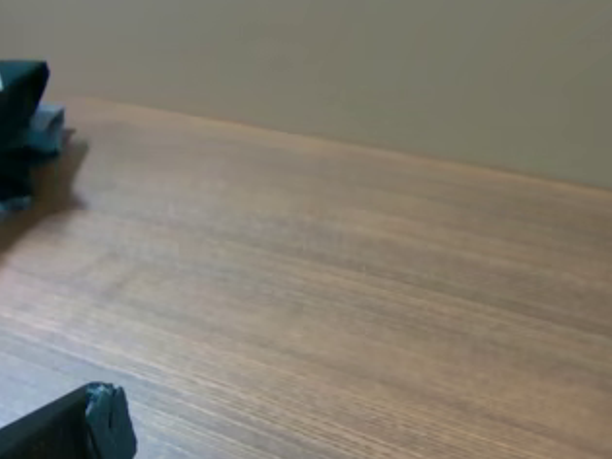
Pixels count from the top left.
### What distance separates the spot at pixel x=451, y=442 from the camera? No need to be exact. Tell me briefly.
The spot at pixel x=451, y=442 appears at a camera distance of 33 centimetres.

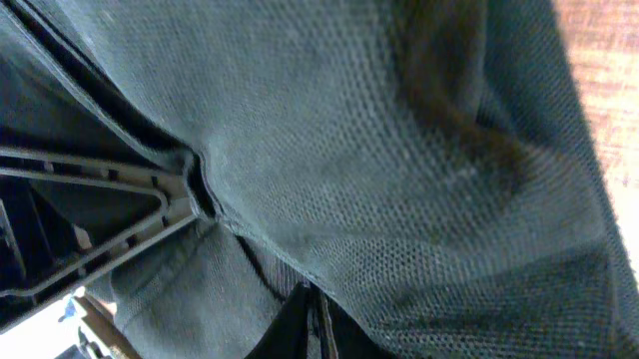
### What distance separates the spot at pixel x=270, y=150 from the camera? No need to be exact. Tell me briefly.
The spot at pixel x=270, y=150 appears at a camera distance of 8 centimetres.

